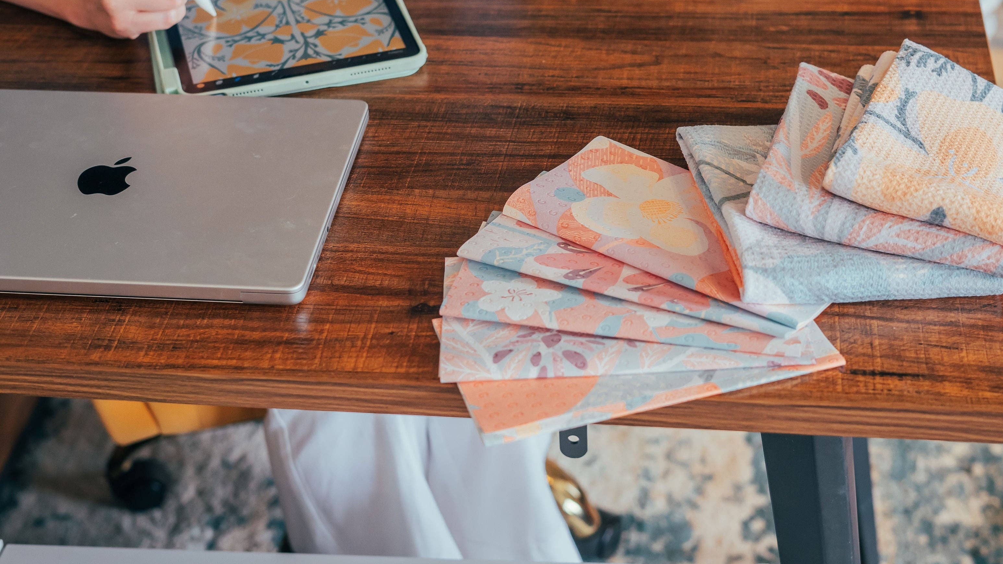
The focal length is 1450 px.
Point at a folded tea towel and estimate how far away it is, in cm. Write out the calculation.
Position in the image: (584, 352)
Edges: (440, 352), (833, 352)
Size in the image = 833 − 440 = 393 px
True size ≈ 23.3 cm
Distance from the camera = focal length × true size / size in the image = 1450 × 23.3 / 393 = 86.0 cm
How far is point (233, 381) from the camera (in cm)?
87.2
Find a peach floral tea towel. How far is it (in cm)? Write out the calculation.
Position in the image: (641, 222)
Edges: (541, 174), (816, 314)
Size in the image = √((816 − 541)² + (314 − 174)²) = 309 px
True size ≈ 19.9 cm
Distance from the camera = focal length × true size / size in the image = 1450 × 19.9 / 309 = 93.4 cm
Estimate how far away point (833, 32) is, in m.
1.117
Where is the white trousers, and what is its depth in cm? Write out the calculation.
Position in the image: (411, 488)
Edges: (271, 461), (561, 517)
Size in the image = √((561 − 271)² + (517 − 461)²) = 295 px
True size ≈ 26.0 cm
Distance from the camera = focal length × true size / size in the image = 1450 × 26.0 / 295 = 127.8 cm
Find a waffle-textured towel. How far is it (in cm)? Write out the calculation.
Position in the image: (796, 252)
Edges: (677, 140), (1000, 294)
Size in the image = √((1000 − 677)² + (294 − 140)²) = 358 px
True size ≈ 21.7 cm
Distance from the camera = focal length × true size / size in the image = 1450 × 21.7 / 358 = 87.9 cm
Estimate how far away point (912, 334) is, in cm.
86.9
